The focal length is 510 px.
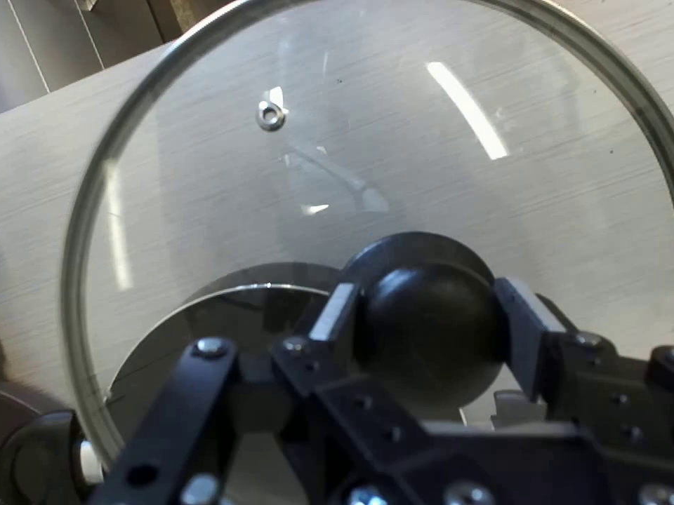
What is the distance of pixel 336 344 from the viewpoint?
0.417ft

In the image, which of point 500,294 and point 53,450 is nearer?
point 500,294

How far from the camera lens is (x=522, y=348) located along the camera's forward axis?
144 millimetres

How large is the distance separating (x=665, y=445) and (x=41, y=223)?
1.490 feet

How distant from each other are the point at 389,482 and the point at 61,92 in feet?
1.42

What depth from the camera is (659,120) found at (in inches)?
8.29

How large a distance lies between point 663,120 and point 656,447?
0.17 metres

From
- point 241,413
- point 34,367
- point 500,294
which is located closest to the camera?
point 241,413

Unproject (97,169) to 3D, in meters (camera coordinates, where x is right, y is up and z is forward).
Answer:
(-0.100, 0.035, 0.214)

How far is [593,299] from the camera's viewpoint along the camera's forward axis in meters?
0.41

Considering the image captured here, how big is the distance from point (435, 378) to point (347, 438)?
3.08 inches

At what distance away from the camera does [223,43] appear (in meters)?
0.21

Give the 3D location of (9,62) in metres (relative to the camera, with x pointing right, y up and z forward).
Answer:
(-0.312, 0.181, 0.488)

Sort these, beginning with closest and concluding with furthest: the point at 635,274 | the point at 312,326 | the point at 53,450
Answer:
1. the point at 312,326
2. the point at 53,450
3. the point at 635,274

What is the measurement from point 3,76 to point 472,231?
0.46 metres

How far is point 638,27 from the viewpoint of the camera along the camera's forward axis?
37.2 cm

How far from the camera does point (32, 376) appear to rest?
0.45 metres

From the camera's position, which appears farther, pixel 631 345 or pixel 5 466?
pixel 631 345

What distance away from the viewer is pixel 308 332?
13.7 cm

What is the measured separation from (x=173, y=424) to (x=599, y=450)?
0.238 feet

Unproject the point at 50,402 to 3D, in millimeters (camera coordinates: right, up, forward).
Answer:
(-250, -131, 448)

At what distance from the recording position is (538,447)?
9.0 cm

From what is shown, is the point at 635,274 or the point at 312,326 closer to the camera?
the point at 312,326
